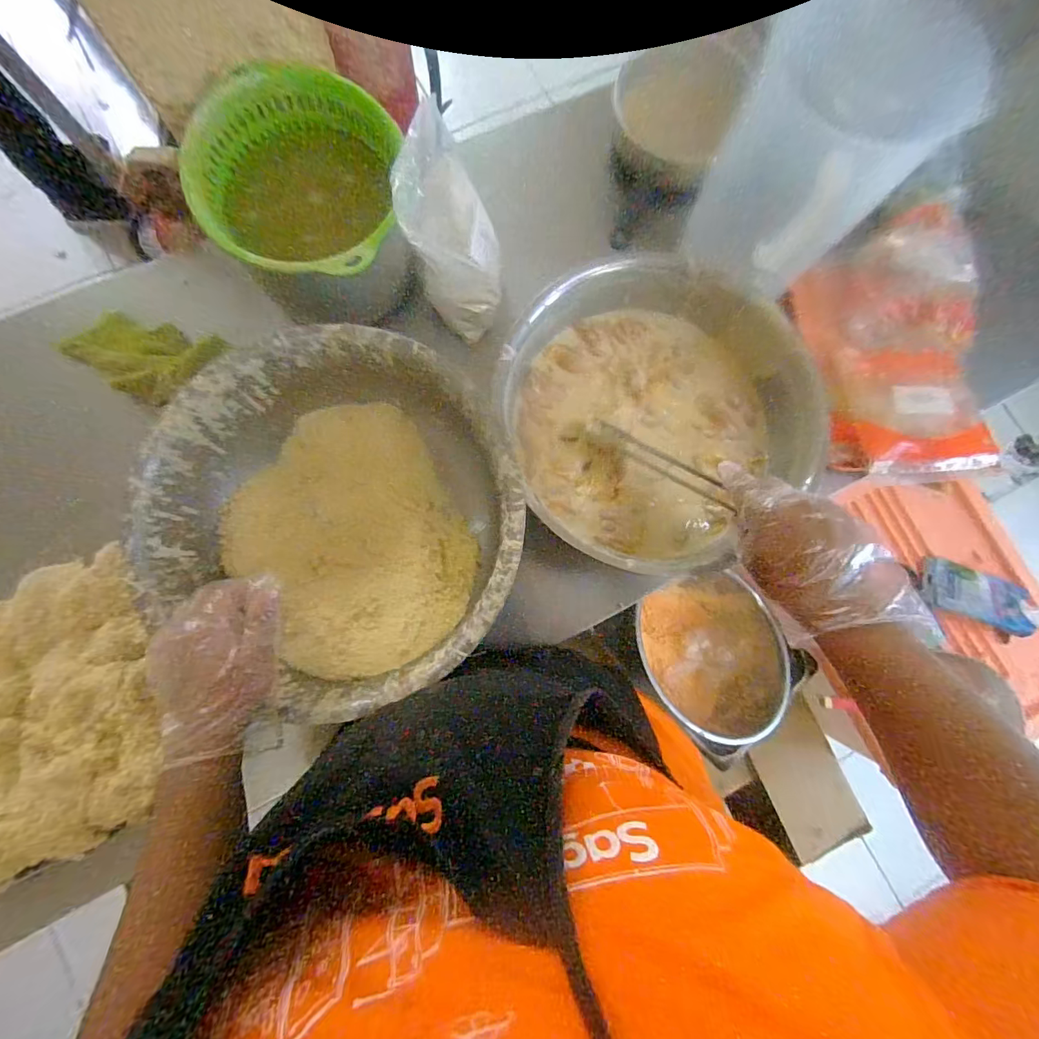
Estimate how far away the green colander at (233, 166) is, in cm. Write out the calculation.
Opposite edges: (178, 152), (399, 152)
Actual size ~ 24.8 cm
Size in pixels = 399 - 178 = 221 px
Focal length ~ 460 px
Distance from the camera = focal length * actual size / size in pixels = 460 * 24.8 / 221 = 51.6 cm
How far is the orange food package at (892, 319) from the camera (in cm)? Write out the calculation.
Opposite edges: (917, 201), (917, 474)
Actual size ~ 36.7 cm
Size in pixels = 474 - 201 = 273 px
Distance from the camera = focal length * actual size / size in pixels = 460 * 36.7 / 273 = 61.8 cm
